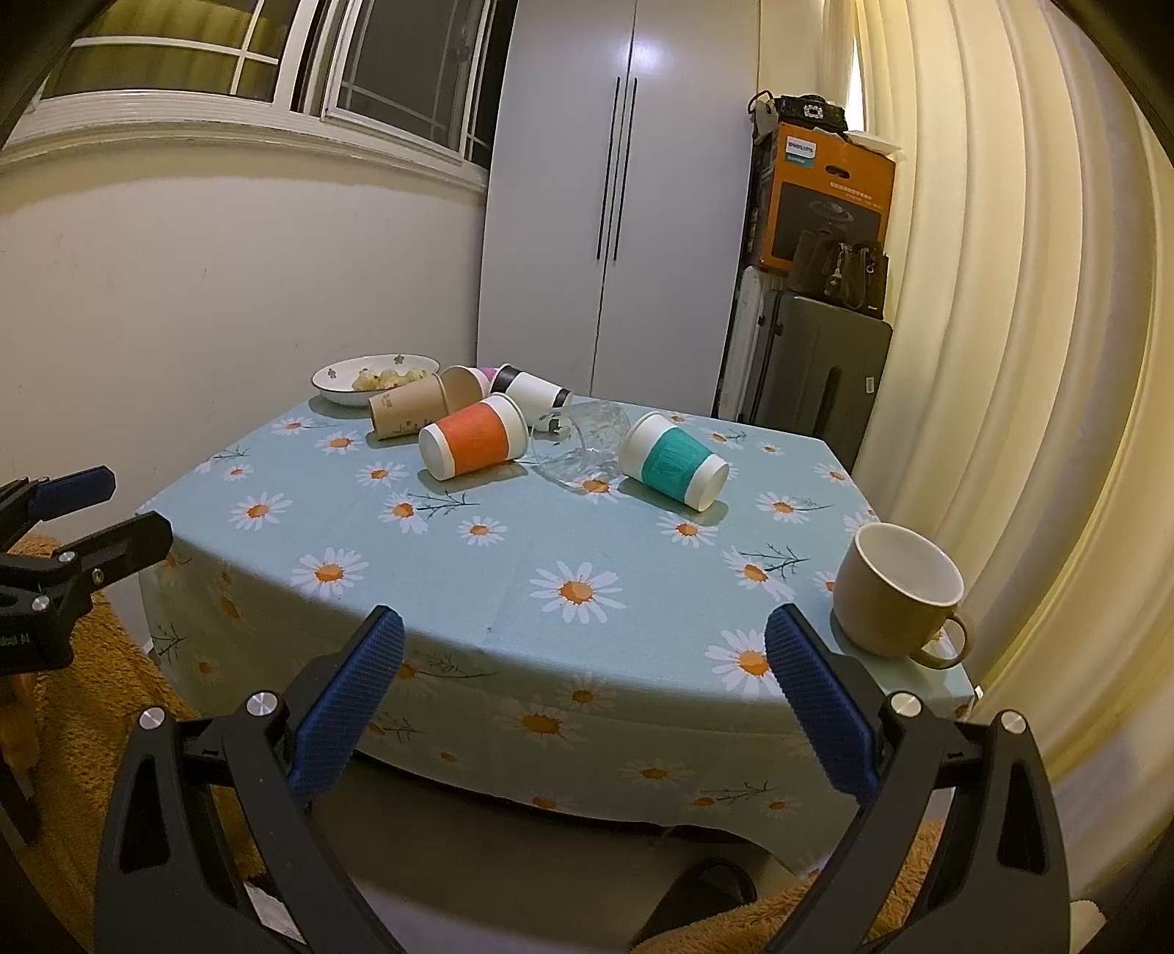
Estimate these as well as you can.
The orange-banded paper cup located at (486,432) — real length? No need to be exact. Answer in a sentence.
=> Measured end to end, the orange-banded paper cup located at (486,432) is approximately 108mm.
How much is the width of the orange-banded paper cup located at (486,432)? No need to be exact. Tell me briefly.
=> The orange-banded paper cup located at (486,432) is roughly 61mm across.
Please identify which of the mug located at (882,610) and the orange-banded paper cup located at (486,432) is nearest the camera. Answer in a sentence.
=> Of the mug located at (882,610) and the orange-banded paper cup located at (486,432), nearest the camera position is the mug.
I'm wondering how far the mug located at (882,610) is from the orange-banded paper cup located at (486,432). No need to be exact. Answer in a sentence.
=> The direct distance between the orange-banded paper cup located at (486,432) and the mug located at (882,610) works out to 366mm.
